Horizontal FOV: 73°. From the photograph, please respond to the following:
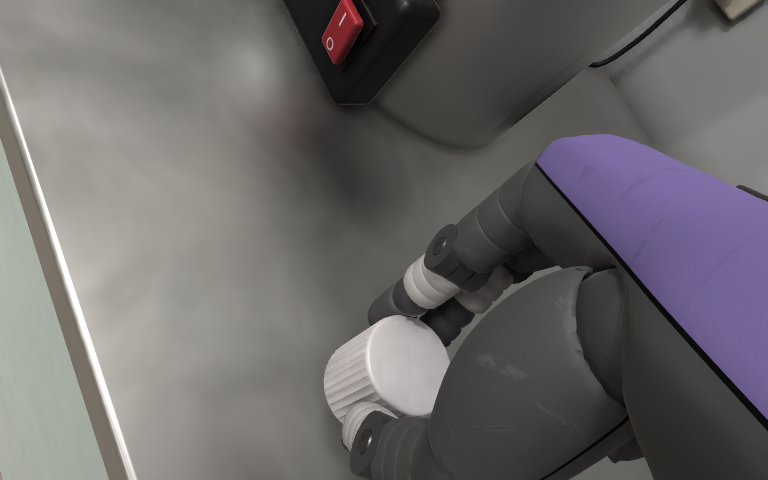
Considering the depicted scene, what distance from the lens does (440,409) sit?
0.097 meters

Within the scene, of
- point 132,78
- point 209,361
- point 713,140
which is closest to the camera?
point 209,361

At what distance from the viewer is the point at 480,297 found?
0.570 ft

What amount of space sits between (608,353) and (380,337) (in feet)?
0.310

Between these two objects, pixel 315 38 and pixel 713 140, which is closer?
pixel 315 38

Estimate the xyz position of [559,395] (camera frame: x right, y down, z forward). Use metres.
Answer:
(0.026, 0.023, 0.078)

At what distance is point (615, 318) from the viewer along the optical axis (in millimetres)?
76

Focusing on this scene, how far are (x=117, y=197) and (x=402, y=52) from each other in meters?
0.158

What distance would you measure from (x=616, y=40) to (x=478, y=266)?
0.709 feet

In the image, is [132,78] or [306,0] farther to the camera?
[306,0]

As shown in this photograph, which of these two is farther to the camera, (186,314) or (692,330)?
(186,314)

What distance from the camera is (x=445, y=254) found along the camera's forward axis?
5.88 inches

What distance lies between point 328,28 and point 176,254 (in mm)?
145

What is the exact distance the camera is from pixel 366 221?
27.0cm

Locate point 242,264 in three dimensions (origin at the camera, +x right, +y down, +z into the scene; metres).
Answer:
(-0.059, 0.010, 0.218)

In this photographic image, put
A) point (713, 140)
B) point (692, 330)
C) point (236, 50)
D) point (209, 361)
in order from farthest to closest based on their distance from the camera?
point (713, 140) > point (236, 50) > point (209, 361) > point (692, 330)

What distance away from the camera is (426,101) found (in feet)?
1.014

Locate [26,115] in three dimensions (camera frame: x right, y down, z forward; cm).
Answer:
(-13.5, -4.7, 19.6)

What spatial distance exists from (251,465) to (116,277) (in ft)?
0.271

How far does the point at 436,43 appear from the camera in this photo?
0.281 meters

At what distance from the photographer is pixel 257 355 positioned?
20.3 centimetres

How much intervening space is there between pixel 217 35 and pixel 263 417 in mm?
194

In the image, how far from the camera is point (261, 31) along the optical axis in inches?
11.51
